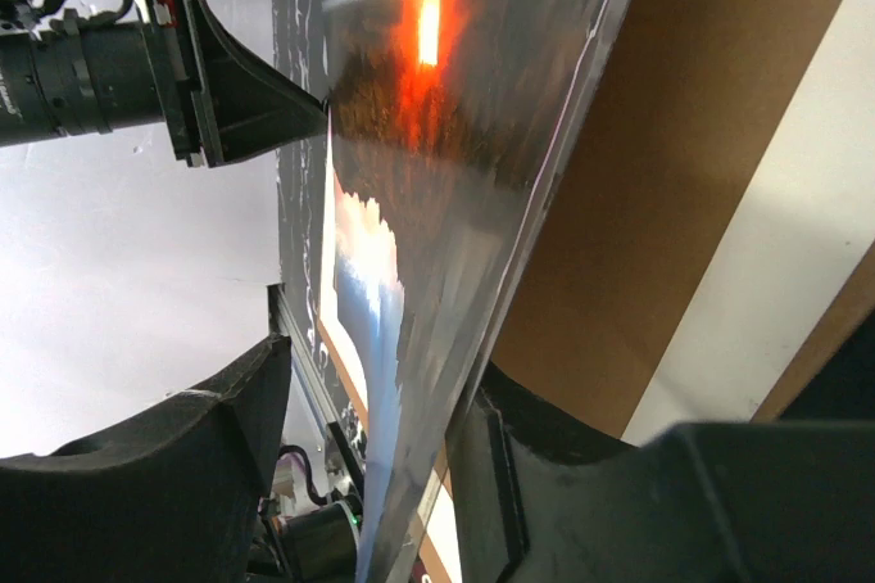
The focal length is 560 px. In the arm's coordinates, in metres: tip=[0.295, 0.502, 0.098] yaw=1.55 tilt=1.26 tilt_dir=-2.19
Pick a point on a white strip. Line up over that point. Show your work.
White strip: pixel (848, 152)
Spot straight below the gripper: (574, 311)
Offset right in the picture ≈ 0.067 m
Offset up in the picture ≈ 0.054 m
Picture right, in the arm's axes = (cos(yaw), sin(yaw)) = (cos(1.55), sin(1.55)) = (0.021, 1.000)
Picture up, in the arm's axes = (-sin(yaw), cos(yaw)) = (-1.000, 0.021)
Move = offset right * picture right + offset up * picture up = 0.067 * (0.021, 1.000) + 0.054 * (-1.000, 0.021) = (-0.053, 0.068) m
Goal = tip + move = (0.295, 0.502) + (-0.053, 0.068) = (0.242, 0.570) m
Distance to move = sqrt((-0.053)^2 + 0.068^2) = 0.086 m
Lined up before the move (within 0.02 m)? 0.086 >= 0.02, so no
